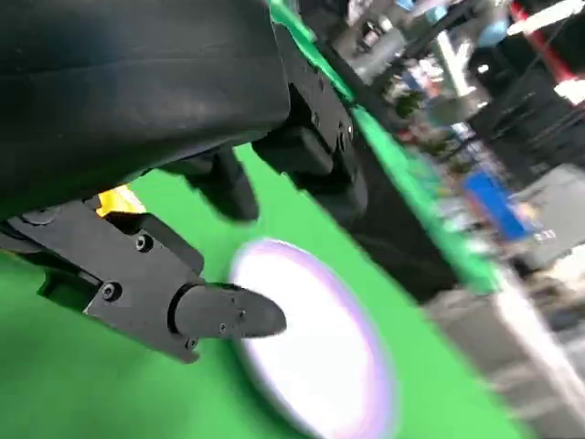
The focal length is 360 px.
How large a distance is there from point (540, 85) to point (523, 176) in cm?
52.4

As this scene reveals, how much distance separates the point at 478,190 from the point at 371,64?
2.360 ft

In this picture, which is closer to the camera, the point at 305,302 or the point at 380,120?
the point at 305,302

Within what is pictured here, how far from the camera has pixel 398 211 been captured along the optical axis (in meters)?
1.03

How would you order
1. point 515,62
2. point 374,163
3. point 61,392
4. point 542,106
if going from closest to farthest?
point 61,392 → point 374,163 → point 542,106 → point 515,62

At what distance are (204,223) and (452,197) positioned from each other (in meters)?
0.92

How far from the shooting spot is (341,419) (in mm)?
289

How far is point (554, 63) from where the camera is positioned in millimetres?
4112

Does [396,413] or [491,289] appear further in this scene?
[491,289]

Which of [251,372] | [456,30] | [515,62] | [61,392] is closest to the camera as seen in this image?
[61,392]

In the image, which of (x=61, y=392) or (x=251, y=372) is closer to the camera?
(x=61, y=392)

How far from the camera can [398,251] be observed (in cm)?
107.1

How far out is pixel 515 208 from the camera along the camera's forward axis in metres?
1.06

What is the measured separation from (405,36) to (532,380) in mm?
1320

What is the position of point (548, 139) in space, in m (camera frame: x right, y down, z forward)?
(1.470, -0.478, 2.081)

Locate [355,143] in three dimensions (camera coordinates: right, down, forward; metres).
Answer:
(0.161, -0.219, 1.010)

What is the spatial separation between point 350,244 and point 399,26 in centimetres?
119.3

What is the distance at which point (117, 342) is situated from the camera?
0.670ft

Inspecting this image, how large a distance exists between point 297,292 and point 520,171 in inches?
90.26

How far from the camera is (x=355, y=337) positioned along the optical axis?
0.39m

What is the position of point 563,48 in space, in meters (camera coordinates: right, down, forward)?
(3.025, -1.974, 4.046)

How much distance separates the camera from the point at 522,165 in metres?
2.17

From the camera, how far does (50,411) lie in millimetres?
161
